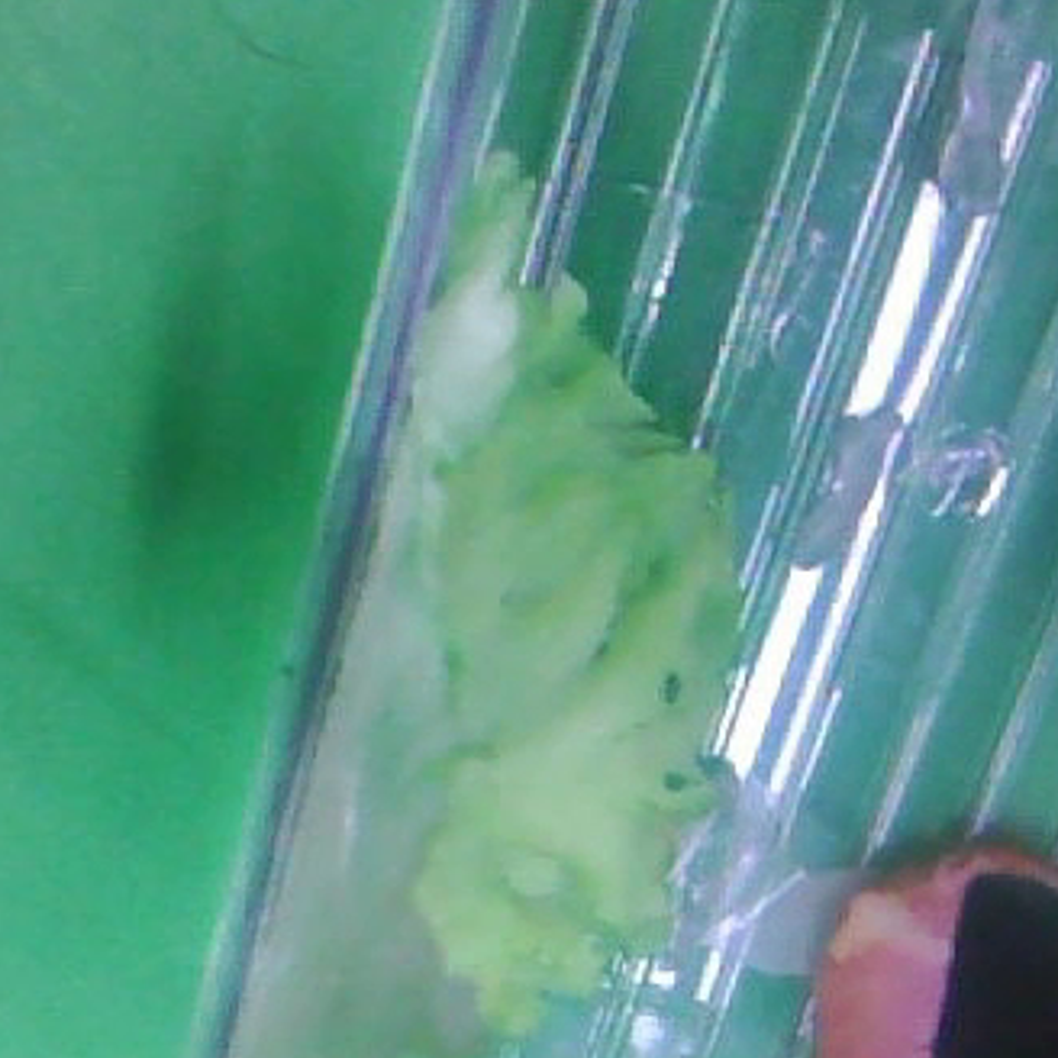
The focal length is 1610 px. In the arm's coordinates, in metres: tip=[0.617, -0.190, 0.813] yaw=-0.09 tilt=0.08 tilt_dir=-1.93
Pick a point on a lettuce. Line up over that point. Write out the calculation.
Lettuce: at (559, 695)
Where the gripper would land: (398, 594)
Error right in the picture ~ 0.018 m
Error up in the picture ~ -0.005 m
Picture right, in the arm's axes = (cos(yaw), sin(yaw)) = (cos(-0.09), sin(-0.09)) = (0.996, -0.090)
Picture up, in the arm's axes = (-sin(yaw), cos(yaw)) = (0.090, 0.996)
Move = error right * picture right + error up * picture up = 0.018 * (0.996, -0.090) + (-0.005) * (0.090, 0.996) = (0.017, -0.007) m
Goal = tip + move = (0.617, -0.190) + (0.017, -0.007) = (0.634, -0.197) m
Distance to move = sqrt(0.017**2 + (-0.007)**2) = 0.018 m
Already lined up (within 0.02 m)? 0.018 < 0.02, so yes
